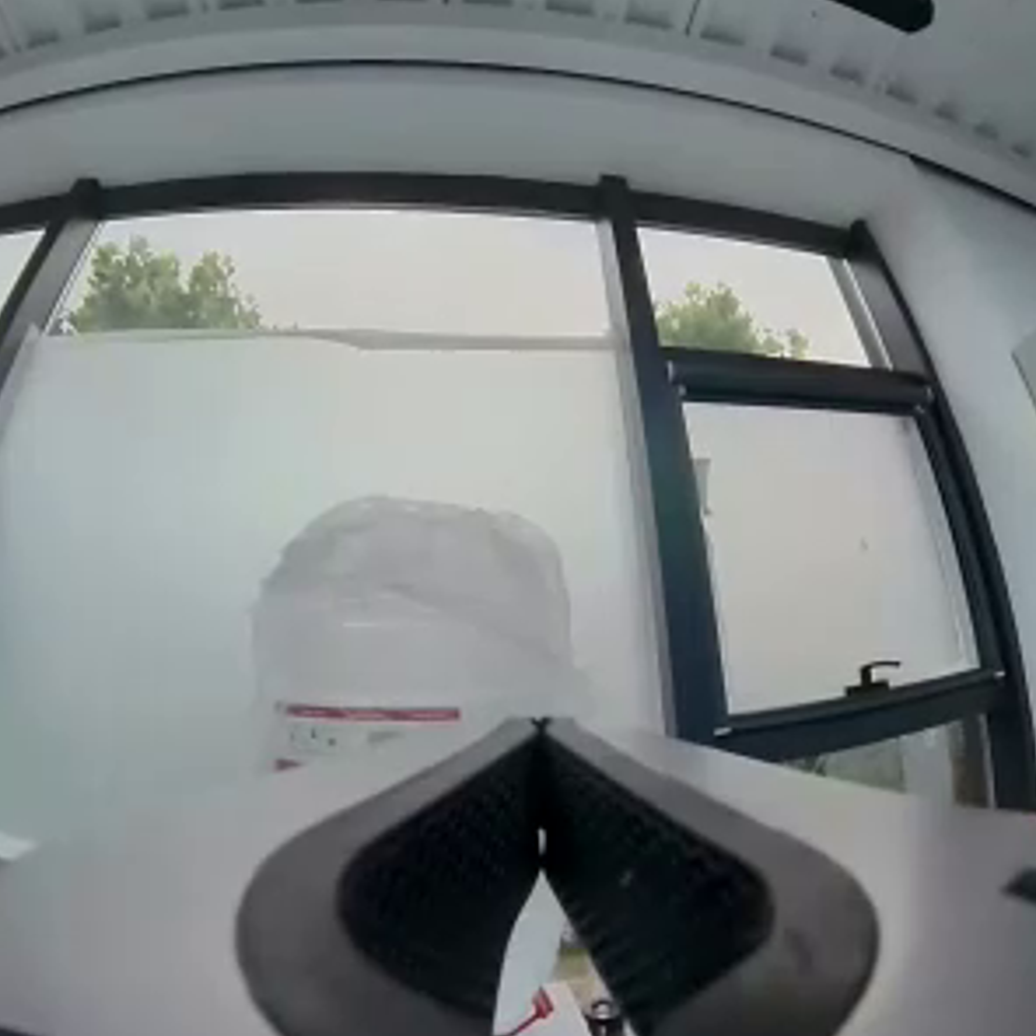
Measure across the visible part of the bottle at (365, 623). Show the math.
Physical span: about 25.1 cm
Endpoints: (254, 643), (565, 588)
Span in pixels = sqrt((565 - 254)^2 + (643 - 588)^2) = 316 px
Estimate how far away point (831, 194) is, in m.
1.469
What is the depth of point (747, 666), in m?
0.970
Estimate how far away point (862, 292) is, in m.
1.574
